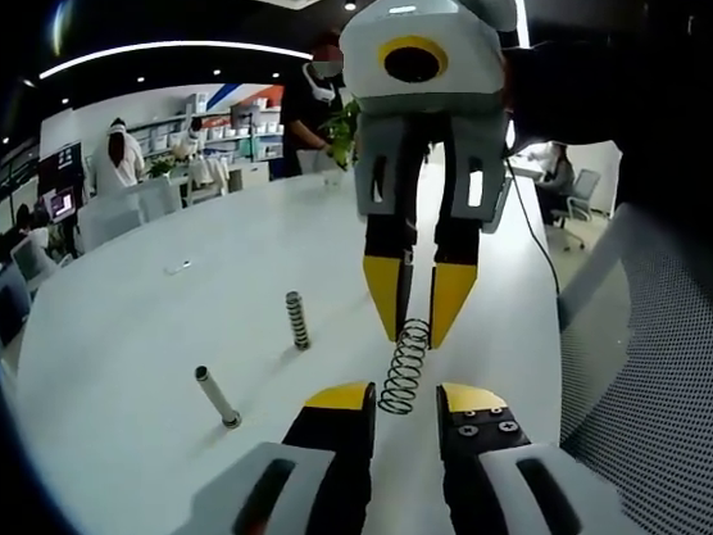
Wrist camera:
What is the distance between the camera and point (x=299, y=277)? Roughly 383 mm
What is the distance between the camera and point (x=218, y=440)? Roughly 152 mm
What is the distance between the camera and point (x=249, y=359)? Roughly 235 mm
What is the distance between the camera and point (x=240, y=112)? Roughly 2821 mm
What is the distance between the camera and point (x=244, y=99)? Roughly 3754 mm
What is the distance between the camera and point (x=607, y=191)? Roughly 3017 mm
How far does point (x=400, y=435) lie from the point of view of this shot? Roughly 162 mm
